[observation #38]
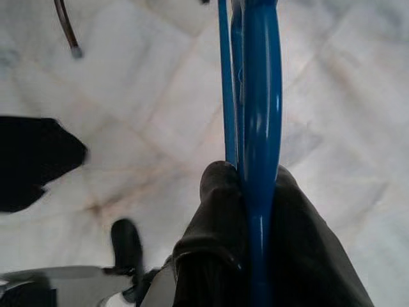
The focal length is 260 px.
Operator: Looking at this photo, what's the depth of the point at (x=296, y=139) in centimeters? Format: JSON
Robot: {"answer_cm": 66.0}
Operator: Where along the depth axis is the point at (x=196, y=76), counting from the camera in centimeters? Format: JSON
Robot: {"answer_cm": 68.1}
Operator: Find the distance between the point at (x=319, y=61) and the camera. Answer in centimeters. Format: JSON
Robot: {"answer_cm": 67.2}
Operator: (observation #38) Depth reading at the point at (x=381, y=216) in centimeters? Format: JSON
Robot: {"answer_cm": 63.3}
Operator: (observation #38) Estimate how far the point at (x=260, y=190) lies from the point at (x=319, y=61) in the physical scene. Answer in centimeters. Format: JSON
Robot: {"answer_cm": 71.3}
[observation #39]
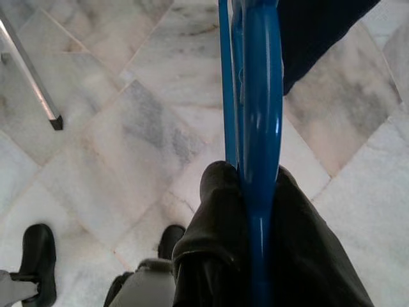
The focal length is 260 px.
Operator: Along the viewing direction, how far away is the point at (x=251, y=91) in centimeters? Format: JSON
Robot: {"answer_cm": 6.5}
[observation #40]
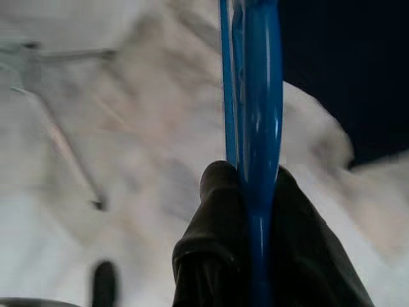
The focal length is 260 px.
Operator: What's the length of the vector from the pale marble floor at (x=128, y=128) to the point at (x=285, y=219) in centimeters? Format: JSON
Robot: {"answer_cm": 74.8}
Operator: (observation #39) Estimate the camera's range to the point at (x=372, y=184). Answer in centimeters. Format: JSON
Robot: {"answer_cm": 68.3}
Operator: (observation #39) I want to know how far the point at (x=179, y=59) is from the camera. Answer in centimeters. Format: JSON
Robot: {"answer_cm": 72.2}
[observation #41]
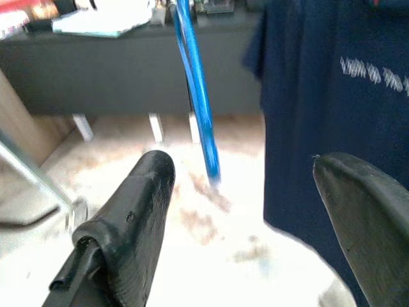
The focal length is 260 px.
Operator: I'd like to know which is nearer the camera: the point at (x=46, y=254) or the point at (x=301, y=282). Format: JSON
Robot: {"answer": "point at (x=301, y=282)"}
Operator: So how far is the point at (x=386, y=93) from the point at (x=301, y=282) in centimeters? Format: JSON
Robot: {"answer_cm": 65.5}
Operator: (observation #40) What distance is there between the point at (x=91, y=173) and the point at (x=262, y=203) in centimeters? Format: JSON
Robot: {"answer_cm": 74.8}
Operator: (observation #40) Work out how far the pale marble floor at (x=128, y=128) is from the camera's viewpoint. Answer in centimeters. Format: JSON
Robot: {"answer_cm": 76.3}
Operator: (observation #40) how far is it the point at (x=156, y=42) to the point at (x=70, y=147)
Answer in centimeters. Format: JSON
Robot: {"answer_cm": 42.3}
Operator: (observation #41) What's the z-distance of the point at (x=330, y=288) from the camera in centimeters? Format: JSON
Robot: {"answer_cm": 74.5}
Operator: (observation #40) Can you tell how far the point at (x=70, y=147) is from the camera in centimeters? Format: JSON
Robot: {"answer_cm": 75.7}
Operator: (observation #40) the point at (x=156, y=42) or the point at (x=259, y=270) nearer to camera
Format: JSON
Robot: {"answer": "point at (x=259, y=270)"}
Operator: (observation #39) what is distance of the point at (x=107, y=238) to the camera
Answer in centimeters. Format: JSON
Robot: {"answer_cm": 63.1}
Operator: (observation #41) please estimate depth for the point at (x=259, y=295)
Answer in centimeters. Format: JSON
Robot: {"answer_cm": 74.5}
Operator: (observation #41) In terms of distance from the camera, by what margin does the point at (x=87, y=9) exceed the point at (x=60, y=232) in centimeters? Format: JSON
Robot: {"answer_cm": 17.0}
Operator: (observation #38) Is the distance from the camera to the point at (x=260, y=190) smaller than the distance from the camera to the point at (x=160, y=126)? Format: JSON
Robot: {"answer": true}
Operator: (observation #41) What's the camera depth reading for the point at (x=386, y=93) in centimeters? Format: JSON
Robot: {"answer_cm": 30.6}
